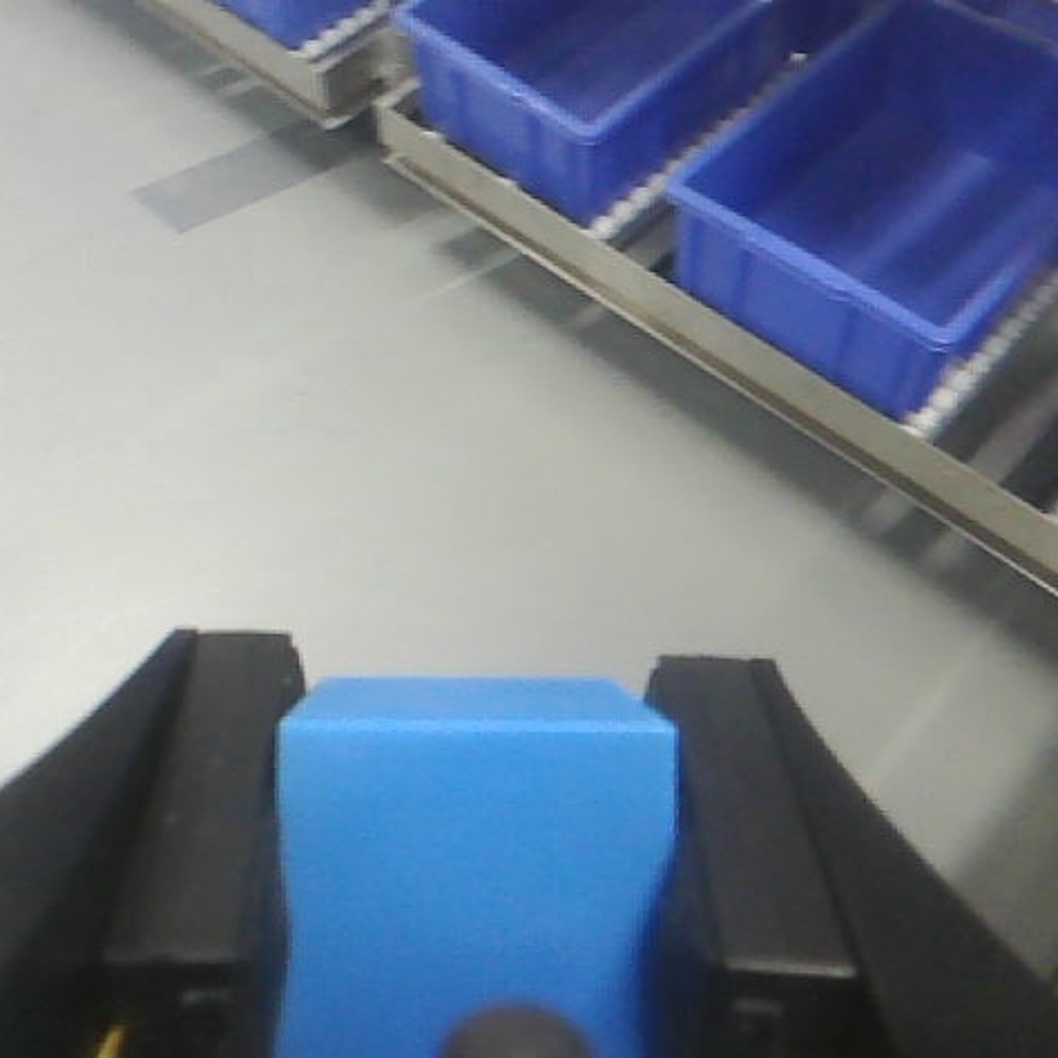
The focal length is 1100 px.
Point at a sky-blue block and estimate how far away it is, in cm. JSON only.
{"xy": [481, 826], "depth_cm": 10.3}
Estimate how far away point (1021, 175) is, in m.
1.307
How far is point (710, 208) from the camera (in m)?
1.073
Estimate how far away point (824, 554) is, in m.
1.331
